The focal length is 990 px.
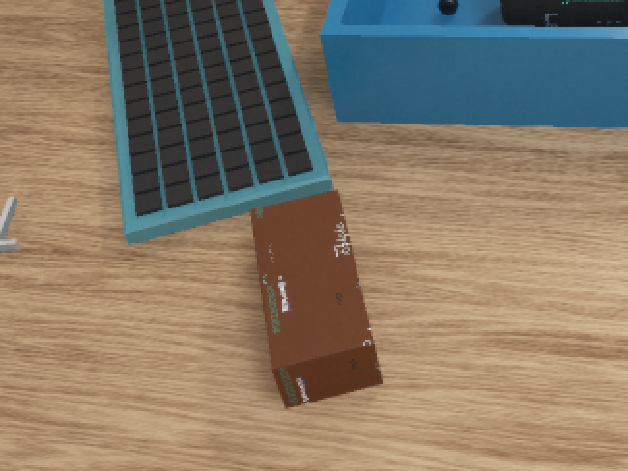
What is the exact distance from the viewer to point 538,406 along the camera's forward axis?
1.666 feet

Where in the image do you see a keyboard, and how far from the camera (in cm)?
[205, 95], 70.6 cm

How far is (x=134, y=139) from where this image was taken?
2.236 feet

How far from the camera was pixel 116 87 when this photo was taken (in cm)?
72.9

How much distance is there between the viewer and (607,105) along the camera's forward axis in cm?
62.1

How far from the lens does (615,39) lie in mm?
581

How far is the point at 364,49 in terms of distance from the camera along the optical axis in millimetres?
632
